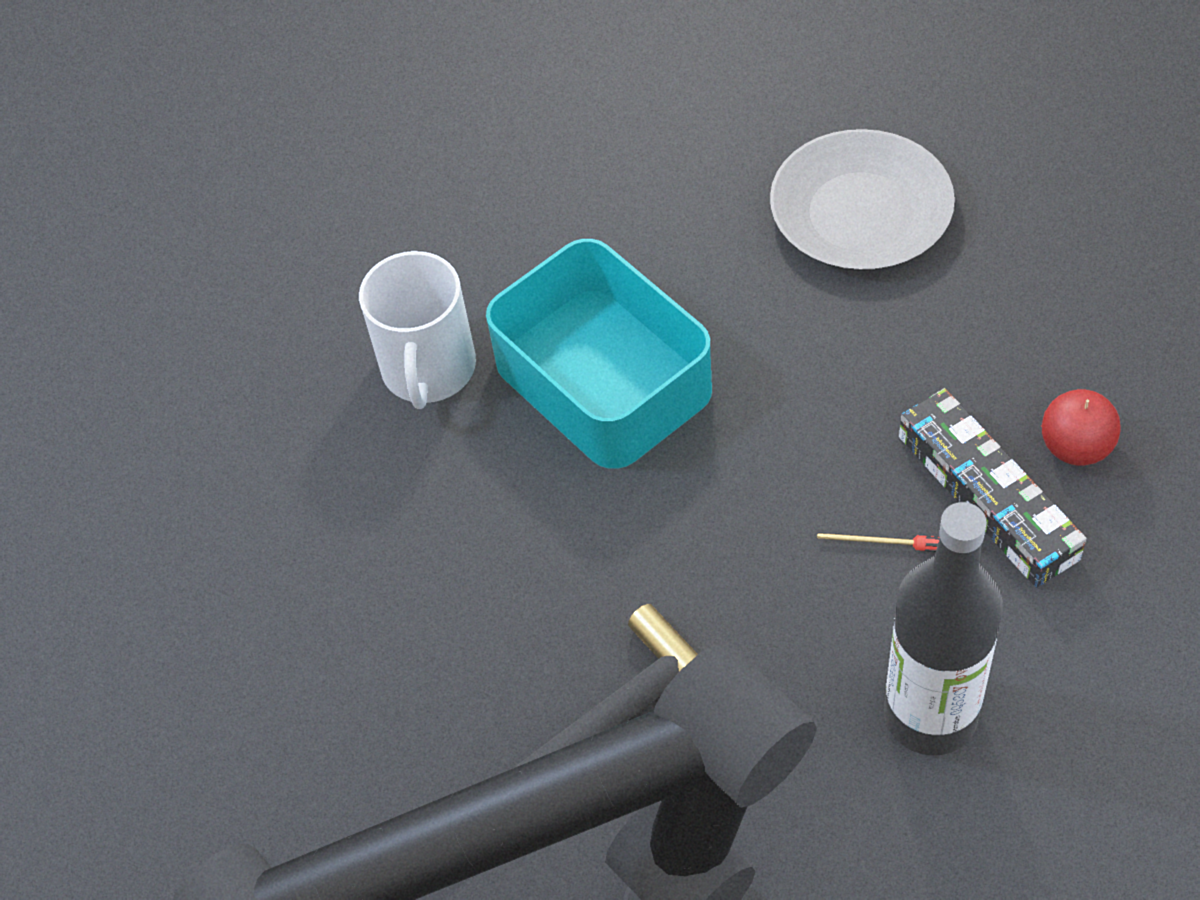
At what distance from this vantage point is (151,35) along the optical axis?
6.593 ft

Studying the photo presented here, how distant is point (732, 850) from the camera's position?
130.7 centimetres

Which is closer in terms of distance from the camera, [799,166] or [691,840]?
[691,840]

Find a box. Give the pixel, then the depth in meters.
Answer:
(992,487), 1.575 meters

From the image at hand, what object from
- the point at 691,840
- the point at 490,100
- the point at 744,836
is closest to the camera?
the point at 691,840

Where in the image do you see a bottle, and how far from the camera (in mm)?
(943, 640), 1329 mm

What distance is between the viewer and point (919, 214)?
1.78m

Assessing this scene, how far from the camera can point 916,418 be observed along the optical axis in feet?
5.31

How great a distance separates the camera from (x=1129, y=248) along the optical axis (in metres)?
1.75

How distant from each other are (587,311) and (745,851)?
0.55 m

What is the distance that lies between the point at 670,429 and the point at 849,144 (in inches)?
14.55

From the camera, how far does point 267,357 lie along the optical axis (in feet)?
5.76

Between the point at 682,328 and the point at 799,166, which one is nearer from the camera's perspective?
the point at 682,328

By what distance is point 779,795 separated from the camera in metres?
1.48

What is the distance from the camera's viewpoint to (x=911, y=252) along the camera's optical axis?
1.74 metres

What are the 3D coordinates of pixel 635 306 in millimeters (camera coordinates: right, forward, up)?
(33, 1730, 134)

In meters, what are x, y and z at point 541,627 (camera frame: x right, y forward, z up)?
(-0.050, 1.577, -0.151)

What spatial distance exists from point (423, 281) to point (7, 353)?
42.0 centimetres

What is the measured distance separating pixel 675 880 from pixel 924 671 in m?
0.25
